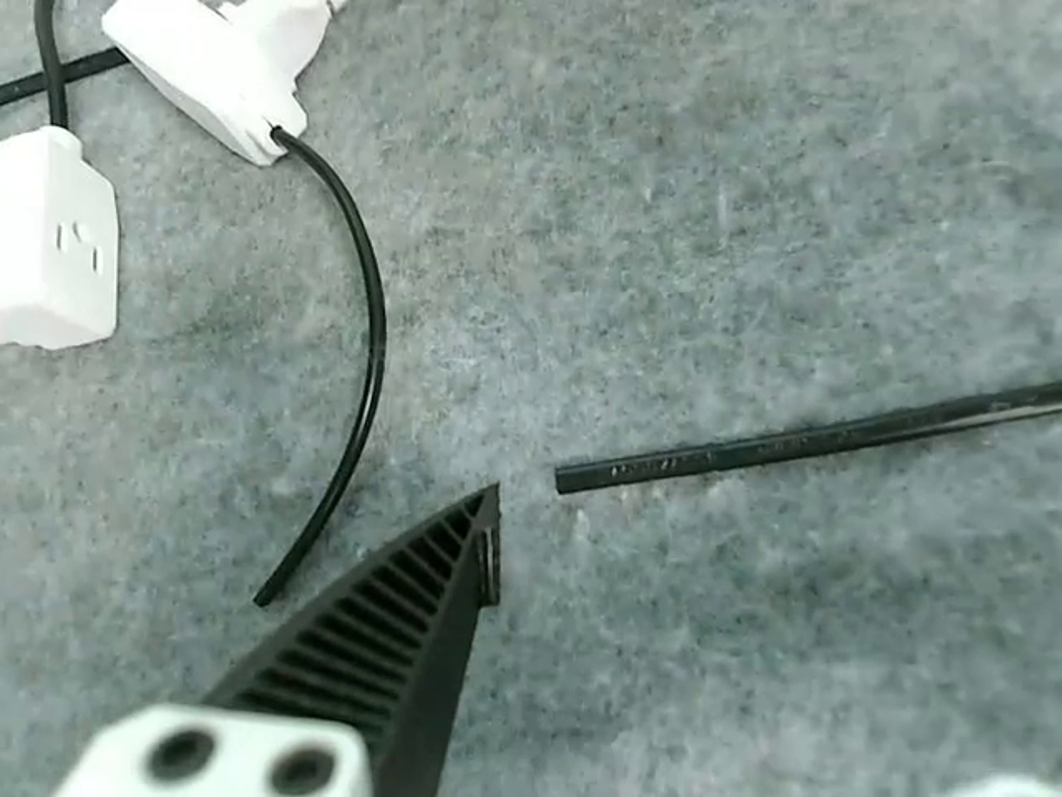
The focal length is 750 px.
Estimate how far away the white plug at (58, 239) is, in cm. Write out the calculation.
Real span ≈ 5.7 cm
Edges: (58, 128), (58, 347)
Span in pixels = 347 - 128 = 219 px
Distance from the camera = focal length × real span / span in pixels = 750 × 5.7 / 219 = 19.5 cm
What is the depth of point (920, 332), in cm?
13.9
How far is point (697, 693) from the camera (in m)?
0.133
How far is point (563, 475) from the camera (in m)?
0.148
